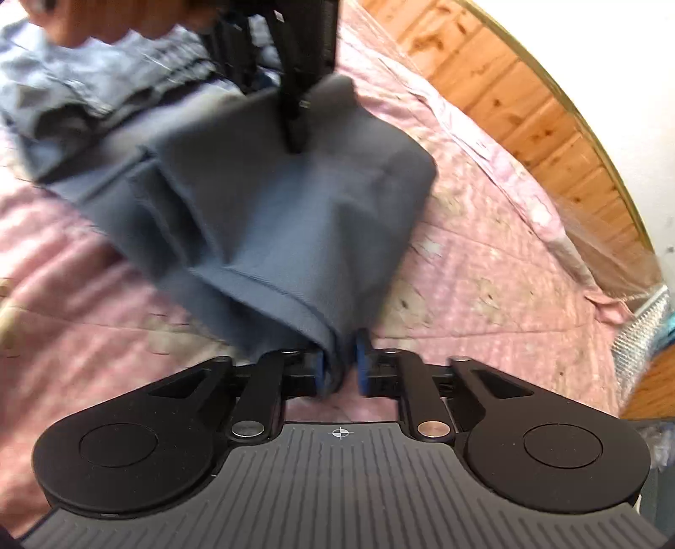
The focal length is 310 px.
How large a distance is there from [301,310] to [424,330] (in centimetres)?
11.4

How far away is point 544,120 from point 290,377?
23.61 inches

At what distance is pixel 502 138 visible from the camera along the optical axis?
1.585 ft

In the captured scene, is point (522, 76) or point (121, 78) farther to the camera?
point (522, 76)

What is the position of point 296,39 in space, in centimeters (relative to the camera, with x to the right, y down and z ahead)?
(-2.2, -11.3, 11.3)

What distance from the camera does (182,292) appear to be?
0.12 metres

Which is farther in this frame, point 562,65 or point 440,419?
point 562,65

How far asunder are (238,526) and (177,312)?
10.5cm

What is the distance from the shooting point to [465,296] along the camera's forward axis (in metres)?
0.26

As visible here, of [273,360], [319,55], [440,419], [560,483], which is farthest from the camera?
[319,55]

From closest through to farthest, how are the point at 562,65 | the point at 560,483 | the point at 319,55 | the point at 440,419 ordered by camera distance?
the point at 560,483 < the point at 440,419 < the point at 319,55 < the point at 562,65

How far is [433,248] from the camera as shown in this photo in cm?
26.1

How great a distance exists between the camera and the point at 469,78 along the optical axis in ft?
1.44

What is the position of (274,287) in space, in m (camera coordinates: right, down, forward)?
(-0.026, 0.002, 0.115)

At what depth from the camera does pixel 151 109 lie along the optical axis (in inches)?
6.09

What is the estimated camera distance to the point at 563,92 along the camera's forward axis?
38.6 centimetres

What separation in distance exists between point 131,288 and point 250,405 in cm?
9.3

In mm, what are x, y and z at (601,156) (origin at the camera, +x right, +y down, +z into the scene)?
(492, -242, 417)

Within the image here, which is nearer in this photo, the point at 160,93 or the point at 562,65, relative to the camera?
the point at 160,93

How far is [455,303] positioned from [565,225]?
455 mm

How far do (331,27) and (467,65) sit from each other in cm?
46.1

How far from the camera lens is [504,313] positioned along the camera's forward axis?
0.28 m

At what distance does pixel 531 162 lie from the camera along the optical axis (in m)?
0.49
